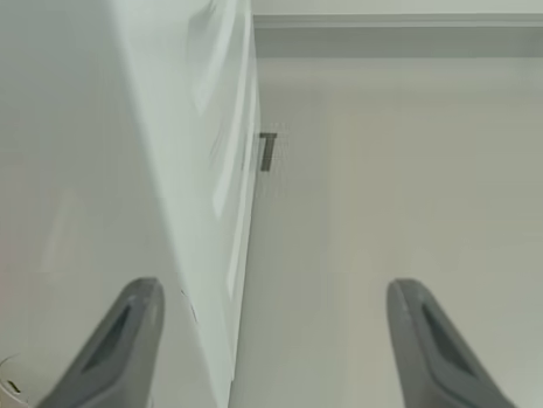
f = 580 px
(1) Seen from the camera, which is farther off, pixel [426, 379] or pixel [256, 213]?
Solution: Pixel [256, 213] is the farther one.
(2) Can you tell how much farther the camera is from pixel [290, 175] than from pixel [259, 278], in millimeters?
Solution: Roughly 112 millimeters.
(3) closest to cam between pixel [369, 403] and pixel [167, 165]?
Solution: Pixel [167, 165], I think.
(4) How far off is pixel [369, 403] from pixel [426, 379], in millimeters?
Solution: About 399 millimeters.
